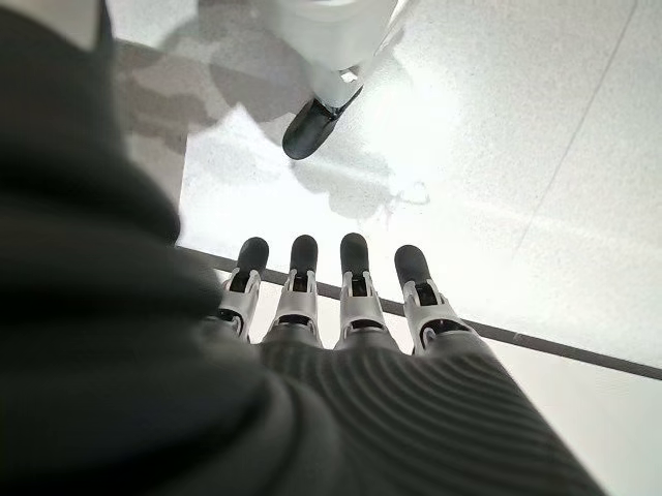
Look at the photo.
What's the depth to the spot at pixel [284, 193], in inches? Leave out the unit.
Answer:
23.7
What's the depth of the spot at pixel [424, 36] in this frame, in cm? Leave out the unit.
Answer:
51.0
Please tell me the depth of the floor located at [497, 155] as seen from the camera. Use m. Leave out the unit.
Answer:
0.558
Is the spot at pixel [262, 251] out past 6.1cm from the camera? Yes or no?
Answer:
yes
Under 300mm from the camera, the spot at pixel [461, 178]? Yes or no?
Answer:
no
